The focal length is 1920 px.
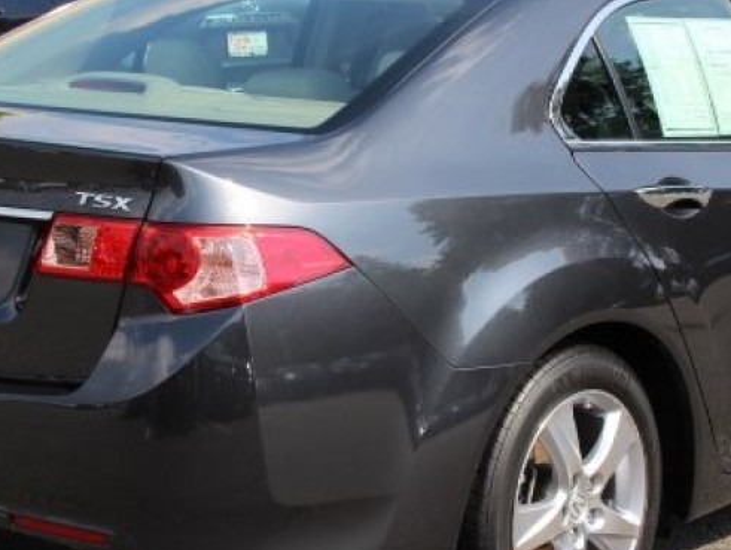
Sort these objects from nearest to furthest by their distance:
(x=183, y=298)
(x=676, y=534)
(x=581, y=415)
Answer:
(x=183, y=298) < (x=581, y=415) < (x=676, y=534)

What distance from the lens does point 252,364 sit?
11.9 ft

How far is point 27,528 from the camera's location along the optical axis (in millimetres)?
3783

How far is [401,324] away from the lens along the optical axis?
3812 millimetres

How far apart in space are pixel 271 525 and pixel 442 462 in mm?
396

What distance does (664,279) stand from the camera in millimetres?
4392

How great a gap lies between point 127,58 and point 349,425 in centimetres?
131

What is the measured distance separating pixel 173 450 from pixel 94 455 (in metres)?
0.16

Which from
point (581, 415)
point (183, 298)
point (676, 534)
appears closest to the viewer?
point (183, 298)

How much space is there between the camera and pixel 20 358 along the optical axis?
148 inches

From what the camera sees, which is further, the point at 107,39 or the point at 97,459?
the point at 107,39

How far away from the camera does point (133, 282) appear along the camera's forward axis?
3.64 m

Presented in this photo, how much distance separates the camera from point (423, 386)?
3.83 m

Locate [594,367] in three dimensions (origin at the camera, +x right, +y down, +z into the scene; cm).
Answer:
(51, 20, 422)

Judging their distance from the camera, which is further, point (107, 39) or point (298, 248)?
point (107, 39)

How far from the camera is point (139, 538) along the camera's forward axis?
3.67 meters

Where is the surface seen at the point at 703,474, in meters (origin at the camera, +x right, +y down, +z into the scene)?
(0.82, 0.48, 4.61)

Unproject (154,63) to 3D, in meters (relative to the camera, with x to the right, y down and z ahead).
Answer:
(-0.50, -0.50, 4.57)

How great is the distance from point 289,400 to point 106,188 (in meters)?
0.54

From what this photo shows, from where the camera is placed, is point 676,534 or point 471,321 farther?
point 676,534

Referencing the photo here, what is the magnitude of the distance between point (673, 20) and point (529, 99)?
2.25 ft

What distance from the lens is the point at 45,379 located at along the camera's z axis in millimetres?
3738

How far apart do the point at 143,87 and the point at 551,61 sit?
0.94m
